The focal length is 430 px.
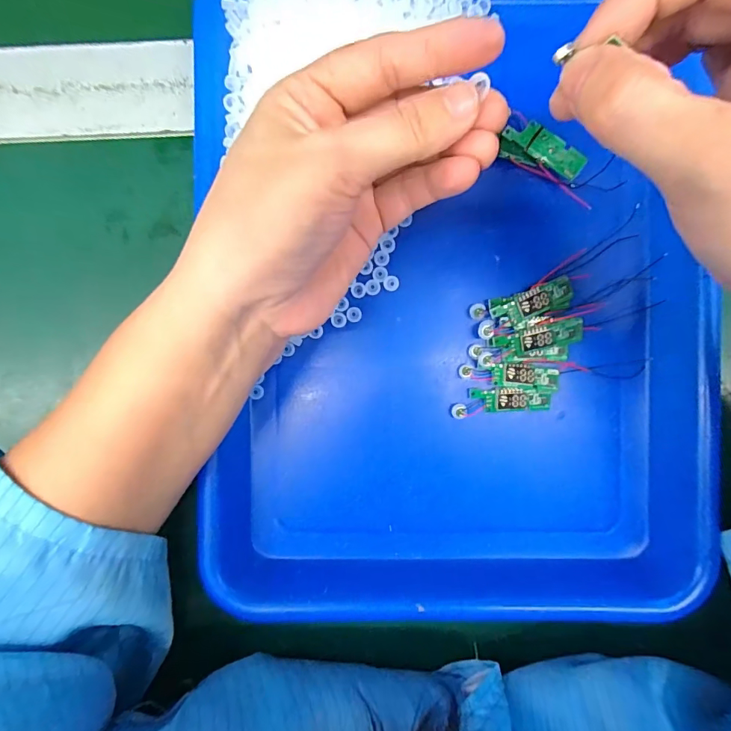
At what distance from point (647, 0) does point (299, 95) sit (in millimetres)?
103

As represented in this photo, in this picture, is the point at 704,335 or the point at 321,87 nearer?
the point at 321,87

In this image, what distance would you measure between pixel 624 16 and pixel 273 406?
20.3 centimetres

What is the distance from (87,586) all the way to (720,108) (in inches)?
9.94

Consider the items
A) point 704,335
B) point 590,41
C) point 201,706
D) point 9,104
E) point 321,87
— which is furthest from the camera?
point 9,104

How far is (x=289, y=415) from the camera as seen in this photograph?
0.234 meters

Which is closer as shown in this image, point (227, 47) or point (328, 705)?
point (328, 705)

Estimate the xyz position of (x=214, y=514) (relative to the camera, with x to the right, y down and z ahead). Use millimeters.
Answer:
(-73, 72, 209)

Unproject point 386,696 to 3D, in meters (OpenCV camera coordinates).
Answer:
(0.009, 0.144, 0.188)

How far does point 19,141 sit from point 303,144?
0.688ft

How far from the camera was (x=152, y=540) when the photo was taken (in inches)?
7.71

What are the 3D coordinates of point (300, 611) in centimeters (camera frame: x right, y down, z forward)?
(-3.5, 13.1, 23.0)

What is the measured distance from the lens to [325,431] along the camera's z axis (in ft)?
0.779

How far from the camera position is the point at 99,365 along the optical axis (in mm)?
155

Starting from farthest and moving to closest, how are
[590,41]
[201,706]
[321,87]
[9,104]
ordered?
[9,104], [201,706], [321,87], [590,41]

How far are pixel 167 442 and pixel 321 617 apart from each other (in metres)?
0.140

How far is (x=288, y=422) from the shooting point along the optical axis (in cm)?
23.4

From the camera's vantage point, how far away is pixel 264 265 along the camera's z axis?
0.136 metres

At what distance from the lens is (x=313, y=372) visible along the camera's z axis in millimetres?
233

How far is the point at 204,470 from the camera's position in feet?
0.675

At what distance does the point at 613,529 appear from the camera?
0.756 ft

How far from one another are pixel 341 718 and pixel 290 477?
107mm

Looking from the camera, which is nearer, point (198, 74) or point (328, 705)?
point (328, 705)
